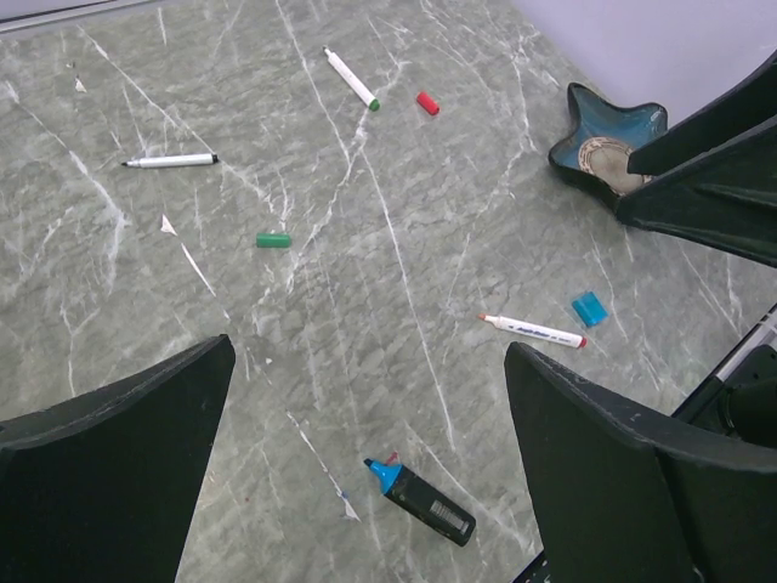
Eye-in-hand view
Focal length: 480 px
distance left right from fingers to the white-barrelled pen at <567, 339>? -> right 18.3 centimeters
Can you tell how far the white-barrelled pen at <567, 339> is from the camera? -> 47.2 centimeters
